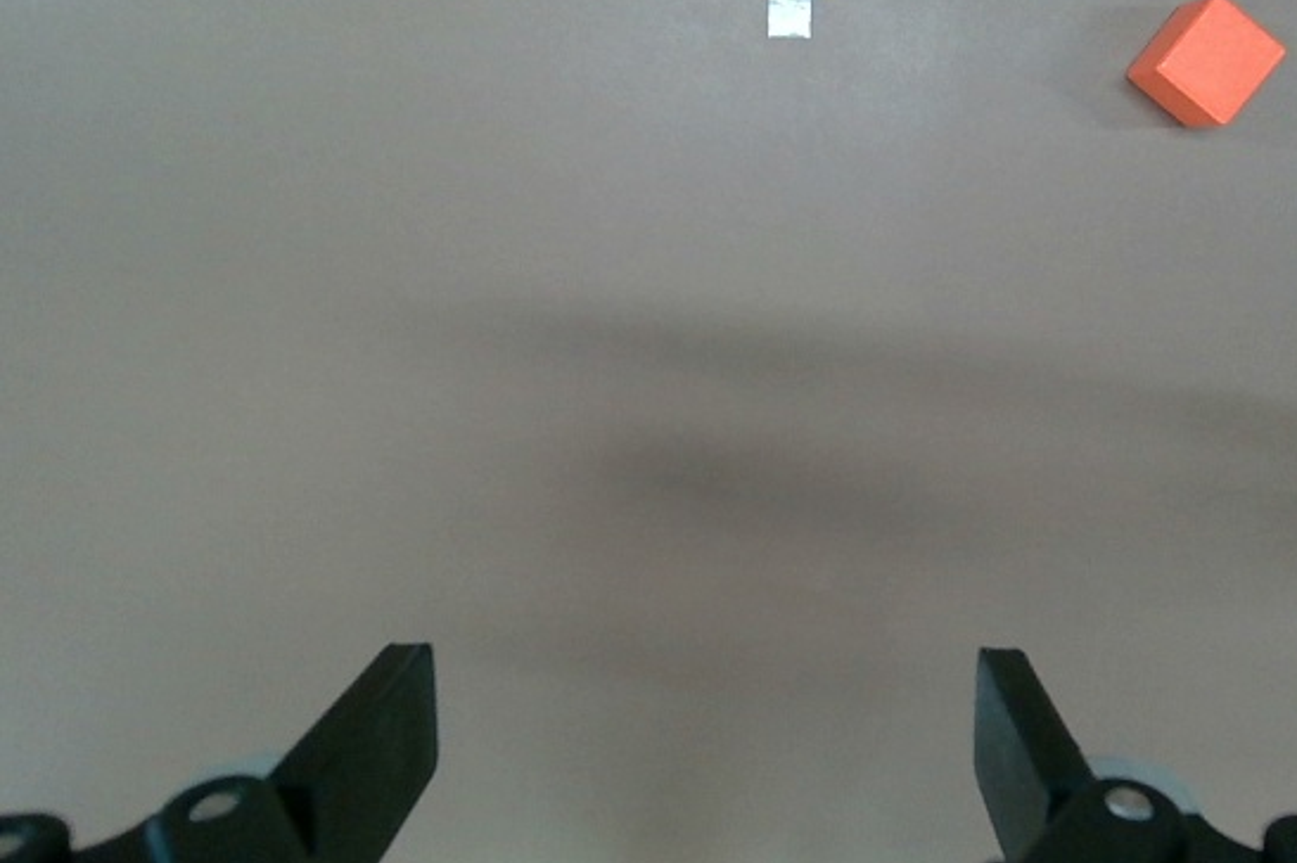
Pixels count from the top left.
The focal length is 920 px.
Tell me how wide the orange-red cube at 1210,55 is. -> The orange-red cube at 1210,55 is approximately 5.9cm in width.
